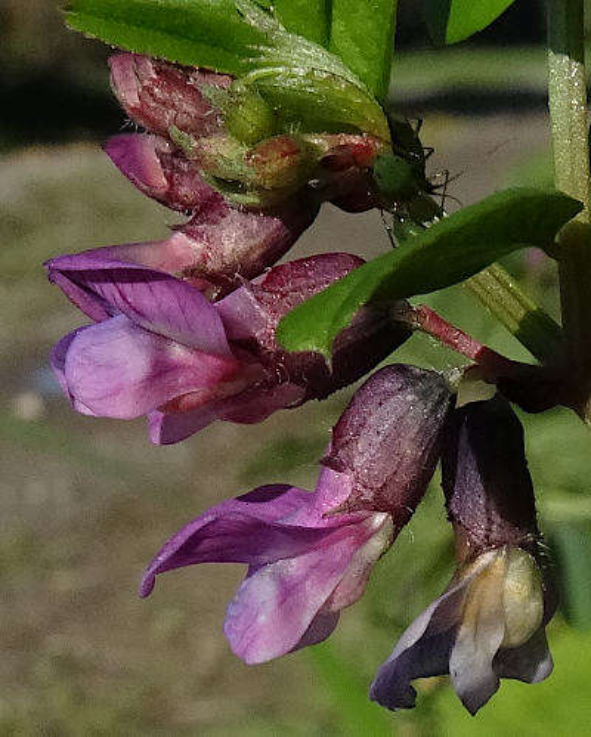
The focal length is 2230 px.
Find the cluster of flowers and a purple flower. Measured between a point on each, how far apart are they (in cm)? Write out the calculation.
Cluster of flowers: pixel (243, 372), depth ≈ 8.8 cm
Purple flower: pixel (200, 343), depth ≈ 8.6 cm
Difference in the image plane ≈ 0.2 cm
Depth difference = 8.8 − 8.6 = 0.2 cm
Straight-line distance = √(difference in the image plane² + depth difference²) = √(0.2² + 0.2²) = 0.3 cm
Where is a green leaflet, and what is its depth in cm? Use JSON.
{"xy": [432, 260], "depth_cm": 7.4}
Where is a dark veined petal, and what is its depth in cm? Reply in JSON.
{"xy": [139, 299], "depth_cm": 8.4}
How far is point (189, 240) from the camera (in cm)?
8.8
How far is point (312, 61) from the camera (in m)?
0.086
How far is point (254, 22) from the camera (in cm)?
8.7
